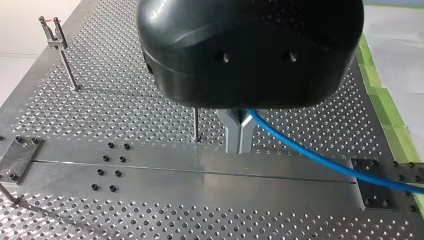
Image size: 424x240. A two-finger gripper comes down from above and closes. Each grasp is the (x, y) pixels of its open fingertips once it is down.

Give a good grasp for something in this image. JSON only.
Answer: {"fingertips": [[38, 30], [69, 34]]}

